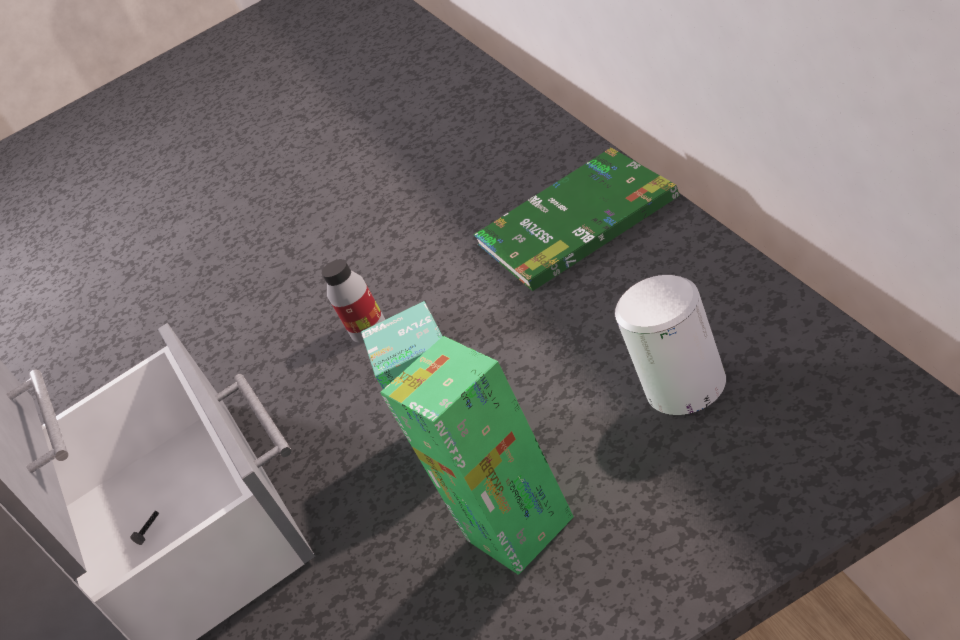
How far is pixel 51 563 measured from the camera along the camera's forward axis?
35.64 inches

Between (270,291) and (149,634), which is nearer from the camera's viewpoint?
(149,634)

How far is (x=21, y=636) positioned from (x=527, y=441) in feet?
1.45

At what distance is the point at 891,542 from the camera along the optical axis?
1432 mm

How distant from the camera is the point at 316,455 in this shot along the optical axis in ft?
3.80

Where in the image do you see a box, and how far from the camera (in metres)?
[479, 452], 0.873 metres

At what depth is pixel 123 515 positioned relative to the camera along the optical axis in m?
1.19

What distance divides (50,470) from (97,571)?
0.482ft

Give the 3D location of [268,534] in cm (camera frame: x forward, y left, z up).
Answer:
(100.5, 18.9, -19.1)

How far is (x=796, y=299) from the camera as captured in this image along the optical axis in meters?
1.07

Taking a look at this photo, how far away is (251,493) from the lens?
0.98m

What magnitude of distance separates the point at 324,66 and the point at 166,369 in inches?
34.24

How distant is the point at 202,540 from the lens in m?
0.97

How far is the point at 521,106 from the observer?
1566 millimetres

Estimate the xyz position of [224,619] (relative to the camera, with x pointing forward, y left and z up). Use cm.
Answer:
(102.2, 23.2, -27.1)

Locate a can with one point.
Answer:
(671, 344)

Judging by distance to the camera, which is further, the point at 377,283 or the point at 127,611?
the point at 377,283

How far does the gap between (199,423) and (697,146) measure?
0.65 m

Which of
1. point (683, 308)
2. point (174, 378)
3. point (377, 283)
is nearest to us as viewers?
point (683, 308)
